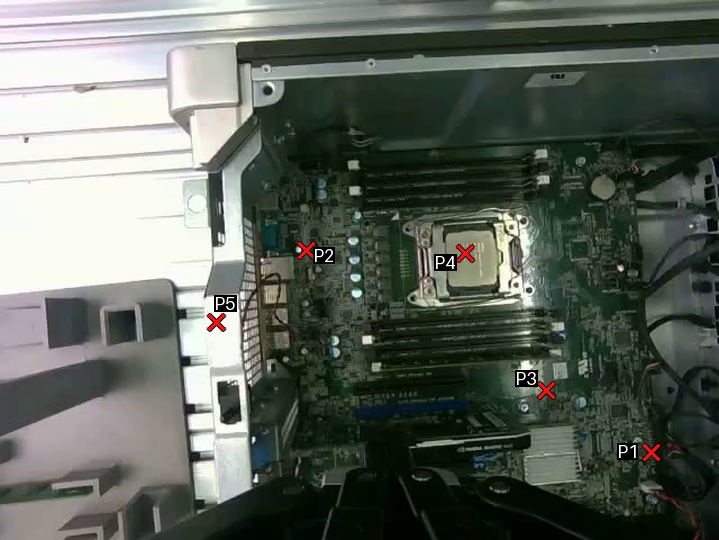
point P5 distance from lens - 20.3cm.
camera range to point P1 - 35.5cm.
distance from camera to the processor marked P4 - 35.1cm.
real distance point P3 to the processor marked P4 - 12.9cm.
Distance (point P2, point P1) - 32.3cm.
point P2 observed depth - 35.6cm.
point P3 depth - 35.7cm.
